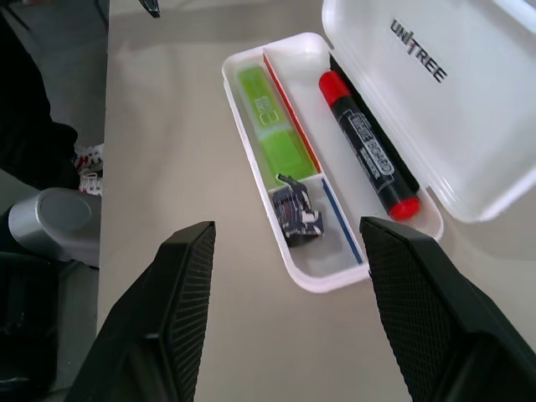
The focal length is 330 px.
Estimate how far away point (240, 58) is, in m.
0.249
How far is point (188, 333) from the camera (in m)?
0.068
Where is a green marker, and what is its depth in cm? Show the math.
Pixel: (287, 157)
Edge pixels: (255, 131), (287, 118)
Apparent size = √((287 - 255)² + (131 - 118)²) = 35 px
Actual size ≈ 2.3 cm
Depth = focal length · actual size / apparent size = 330 · 2.3 / 35 = 21.7 cm
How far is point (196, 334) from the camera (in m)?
0.074
